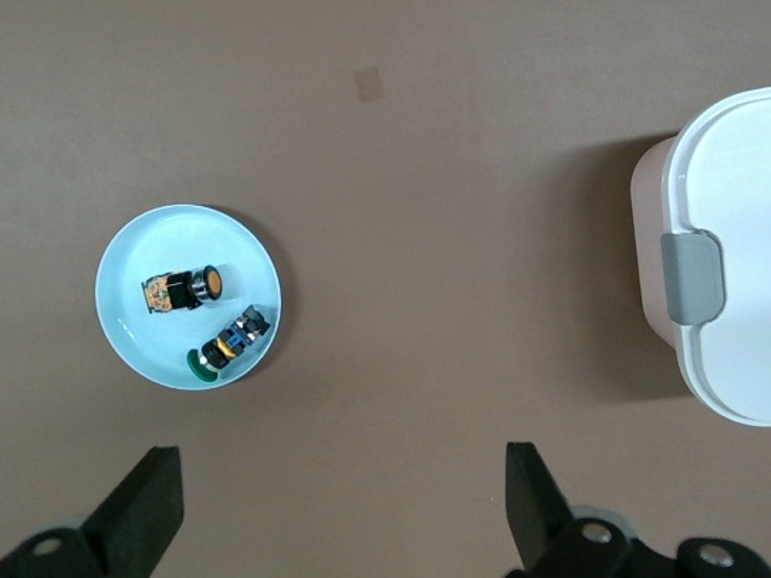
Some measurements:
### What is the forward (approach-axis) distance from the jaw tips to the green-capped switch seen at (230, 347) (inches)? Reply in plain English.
In the pointing direction, the distance still to close between the jaws and the green-capped switch seen at (230, 347) is 13.7 in.

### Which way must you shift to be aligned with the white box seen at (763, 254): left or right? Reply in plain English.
Relative to the gripper, the white box seen at (763, 254) is on the right.

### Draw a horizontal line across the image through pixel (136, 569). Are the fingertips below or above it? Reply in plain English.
The fingertips appear above pixel (136, 569) in the image.

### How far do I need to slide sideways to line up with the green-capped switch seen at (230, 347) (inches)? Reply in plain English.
The left/right displacement of the green-capped switch seen at (230, 347) relative to the tool tip is 5.2 in to the left.

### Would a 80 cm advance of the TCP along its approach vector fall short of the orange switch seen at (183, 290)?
No

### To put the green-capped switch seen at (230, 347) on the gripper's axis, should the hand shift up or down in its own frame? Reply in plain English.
To aim directly at the green-capped switch seen at (230, 347), the end effector must shift, in its own frame, down.

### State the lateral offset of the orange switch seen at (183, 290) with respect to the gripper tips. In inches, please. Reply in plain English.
With respect to the gripper tips, the lateral displacement of the orange switch seen at (183, 290) is 7.0 in to the left.

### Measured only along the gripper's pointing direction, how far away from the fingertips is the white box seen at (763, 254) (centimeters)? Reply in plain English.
Along the tool axis, the white box seen at (763, 254) sits beyond the tool tip by 20.8 cm.

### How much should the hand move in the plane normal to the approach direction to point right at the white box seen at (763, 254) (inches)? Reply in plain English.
To line the gripper up with the white box seen at (763, 254) in its own frame, it should move 10.5 in to the right and 1.5 in up.

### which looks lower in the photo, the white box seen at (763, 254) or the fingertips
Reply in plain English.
The fingertips are lower in the photo.

